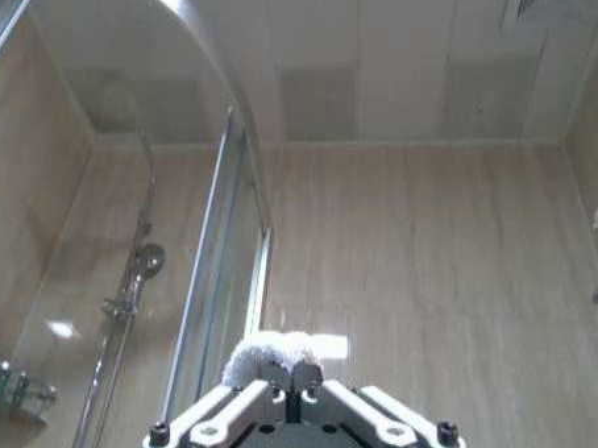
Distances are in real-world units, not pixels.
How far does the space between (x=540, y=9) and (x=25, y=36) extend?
172.5 centimetres

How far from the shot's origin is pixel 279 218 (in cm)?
162.7

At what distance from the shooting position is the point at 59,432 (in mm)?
1262

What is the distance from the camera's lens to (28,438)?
125.6 cm

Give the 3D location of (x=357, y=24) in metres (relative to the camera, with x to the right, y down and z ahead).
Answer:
(0.194, -0.503, 1.469)

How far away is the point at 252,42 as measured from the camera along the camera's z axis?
1539 millimetres

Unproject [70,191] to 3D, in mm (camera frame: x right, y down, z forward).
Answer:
(-945, -101, 1700)

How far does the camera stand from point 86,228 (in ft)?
5.41

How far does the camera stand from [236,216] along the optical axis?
1.35 meters

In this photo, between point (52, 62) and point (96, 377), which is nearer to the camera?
point (96, 377)

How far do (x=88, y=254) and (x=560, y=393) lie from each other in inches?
62.89

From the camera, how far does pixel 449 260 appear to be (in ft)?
4.84

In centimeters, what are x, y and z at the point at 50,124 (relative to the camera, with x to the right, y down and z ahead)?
(-96.3, -29.0, 158.9)

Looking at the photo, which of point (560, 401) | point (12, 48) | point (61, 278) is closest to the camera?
point (560, 401)

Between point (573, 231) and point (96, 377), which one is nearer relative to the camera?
point (96, 377)

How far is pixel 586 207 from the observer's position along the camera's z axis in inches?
59.20

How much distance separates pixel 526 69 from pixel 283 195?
902 millimetres

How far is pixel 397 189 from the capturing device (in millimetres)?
1642

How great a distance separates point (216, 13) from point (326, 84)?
43.9 centimetres

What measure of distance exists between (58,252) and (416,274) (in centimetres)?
133.3

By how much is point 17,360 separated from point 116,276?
0.38 meters

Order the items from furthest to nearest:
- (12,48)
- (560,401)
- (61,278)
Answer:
(61,278) → (12,48) → (560,401)
